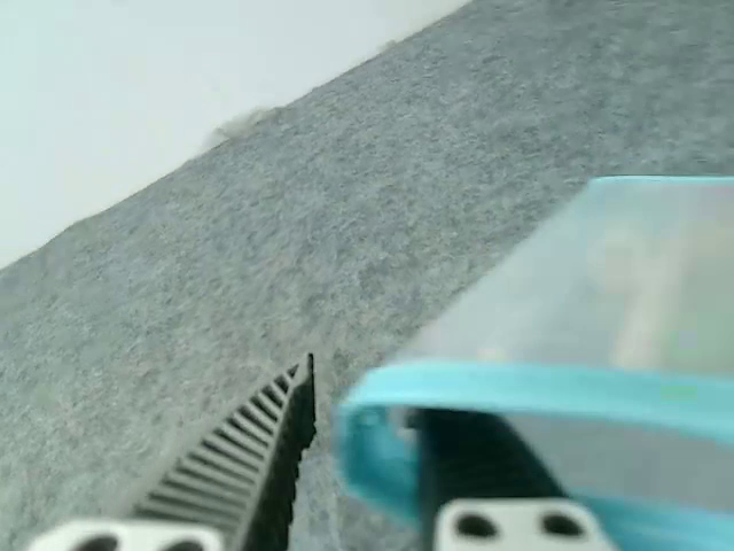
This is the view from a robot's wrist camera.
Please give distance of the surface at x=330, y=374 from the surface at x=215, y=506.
The 3D distance between the surface at x=330, y=374 and the surface at x=215, y=506 comes to 15.5 cm.
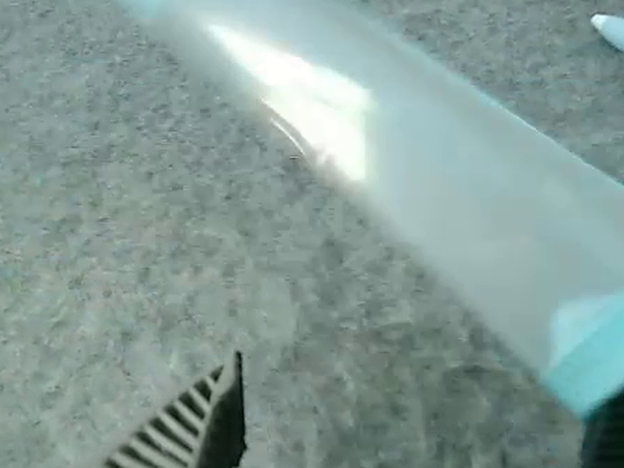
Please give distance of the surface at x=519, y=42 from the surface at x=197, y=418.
The 3D distance between the surface at x=519, y=42 and the surface at x=197, y=418 comes to 18.9 cm.
